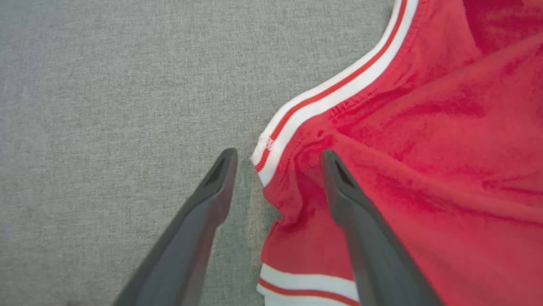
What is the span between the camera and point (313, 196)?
124 mm

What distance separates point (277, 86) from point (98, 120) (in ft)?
0.374

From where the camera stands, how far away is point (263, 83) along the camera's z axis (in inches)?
5.69

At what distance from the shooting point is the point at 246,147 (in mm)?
137

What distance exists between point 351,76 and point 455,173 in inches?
3.20

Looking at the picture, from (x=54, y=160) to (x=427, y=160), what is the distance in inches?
8.70

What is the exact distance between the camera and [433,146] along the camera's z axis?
12.8cm

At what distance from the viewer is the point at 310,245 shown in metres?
0.121

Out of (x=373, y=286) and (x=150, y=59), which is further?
(x=150, y=59)

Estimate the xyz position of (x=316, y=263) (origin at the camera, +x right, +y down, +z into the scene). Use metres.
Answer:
(0.024, 0.057, 0.120)

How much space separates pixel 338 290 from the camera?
4.74 inches

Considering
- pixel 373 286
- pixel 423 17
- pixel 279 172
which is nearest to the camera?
pixel 373 286

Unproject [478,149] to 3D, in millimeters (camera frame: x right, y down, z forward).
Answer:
(118, -2, 127)

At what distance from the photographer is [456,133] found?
12.8cm

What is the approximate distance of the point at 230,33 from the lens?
0.152 m

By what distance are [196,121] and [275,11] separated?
0.096 metres

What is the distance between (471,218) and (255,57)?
158mm

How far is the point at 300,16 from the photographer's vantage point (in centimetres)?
15.6

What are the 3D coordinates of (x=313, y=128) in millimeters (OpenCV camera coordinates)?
(23, -13, 123)

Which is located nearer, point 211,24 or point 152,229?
point 152,229

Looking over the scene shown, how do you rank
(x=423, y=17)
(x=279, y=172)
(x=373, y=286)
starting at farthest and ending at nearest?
(x=423, y=17) > (x=279, y=172) > (x=373, y=286)

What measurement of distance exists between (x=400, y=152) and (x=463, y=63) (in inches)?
2.95

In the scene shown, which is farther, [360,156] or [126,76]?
[126,76]
